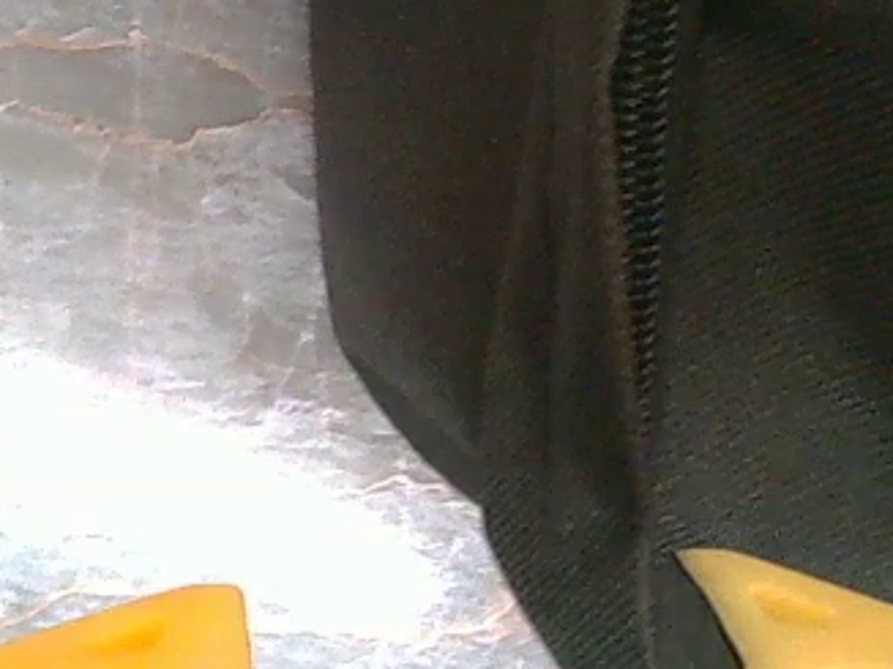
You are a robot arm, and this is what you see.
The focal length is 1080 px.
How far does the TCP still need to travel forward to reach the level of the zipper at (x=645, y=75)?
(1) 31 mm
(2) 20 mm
1
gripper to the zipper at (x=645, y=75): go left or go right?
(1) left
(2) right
2
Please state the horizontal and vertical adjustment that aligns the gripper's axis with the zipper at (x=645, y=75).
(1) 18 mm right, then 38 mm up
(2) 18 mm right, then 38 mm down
1
